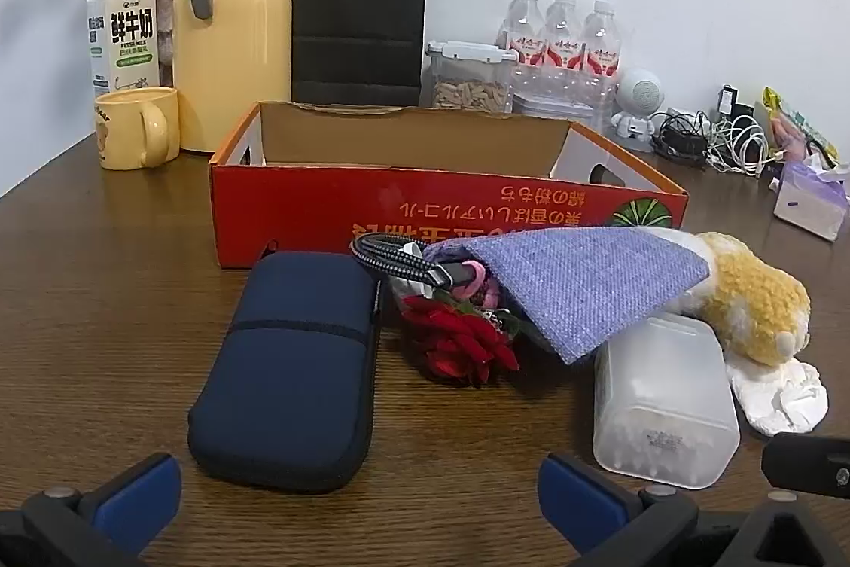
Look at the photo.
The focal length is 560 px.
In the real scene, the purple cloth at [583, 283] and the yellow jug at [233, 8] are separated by 481 mm, point to point.
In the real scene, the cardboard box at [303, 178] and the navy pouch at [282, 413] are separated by 167 mm, point to point.
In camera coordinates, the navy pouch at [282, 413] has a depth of 216 mm.
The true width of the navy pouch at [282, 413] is 69 mm.
